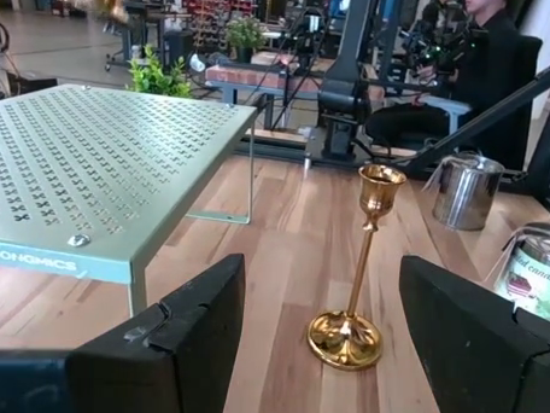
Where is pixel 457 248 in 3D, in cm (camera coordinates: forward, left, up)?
(50.9, -24.3, -5.5)

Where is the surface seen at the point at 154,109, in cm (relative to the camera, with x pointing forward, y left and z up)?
(40.7, 12.3, 10.0)

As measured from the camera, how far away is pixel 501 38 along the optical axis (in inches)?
66.73

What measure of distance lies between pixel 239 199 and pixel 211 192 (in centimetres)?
4.8

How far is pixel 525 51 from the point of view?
1.661 metres

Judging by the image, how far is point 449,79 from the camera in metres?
1.895

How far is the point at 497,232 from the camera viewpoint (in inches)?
21.96

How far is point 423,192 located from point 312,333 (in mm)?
421

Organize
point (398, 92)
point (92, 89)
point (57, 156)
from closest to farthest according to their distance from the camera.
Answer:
1. point (57, 156)
2. point (92, 89)
3. point (398, 92)

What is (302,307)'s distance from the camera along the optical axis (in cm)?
38.3

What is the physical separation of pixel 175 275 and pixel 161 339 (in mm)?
364

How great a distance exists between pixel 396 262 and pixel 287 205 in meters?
0.184

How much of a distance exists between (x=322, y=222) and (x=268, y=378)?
27.2 cm

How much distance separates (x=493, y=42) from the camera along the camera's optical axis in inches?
67.66

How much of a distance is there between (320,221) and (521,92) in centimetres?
42.1

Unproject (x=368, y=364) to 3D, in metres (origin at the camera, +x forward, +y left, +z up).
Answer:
(0.321, -0.078, -0.131)

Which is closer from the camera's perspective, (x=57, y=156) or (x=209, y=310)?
(x=209, y=310)

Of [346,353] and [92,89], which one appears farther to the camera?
[92,89]

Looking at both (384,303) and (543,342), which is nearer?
(543,342)

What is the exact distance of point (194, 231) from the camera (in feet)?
1.623

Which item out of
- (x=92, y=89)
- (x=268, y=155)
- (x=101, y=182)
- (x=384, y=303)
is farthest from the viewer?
(x=268, y=155)

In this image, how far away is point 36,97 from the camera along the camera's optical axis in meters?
0.402

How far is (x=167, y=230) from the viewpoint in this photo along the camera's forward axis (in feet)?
0.698
